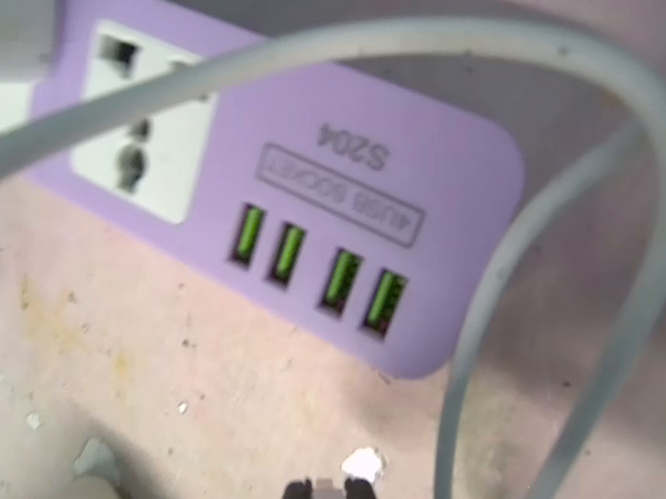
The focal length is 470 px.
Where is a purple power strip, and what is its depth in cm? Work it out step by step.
Position in the image: (360, 161)
Endpoints: (228, 286), (345, 67)
Apparent size = sqrt((345 - 228)**2 + (286 - 67)**2) = 248 px
Physical size ~ 4.7 cm
Distance from the camera = focal length * physical size / apparent size = 470 * 4.7 / 248 = 8.9 cm
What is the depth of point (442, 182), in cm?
8.5
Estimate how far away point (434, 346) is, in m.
0.090
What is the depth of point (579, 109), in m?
0.103
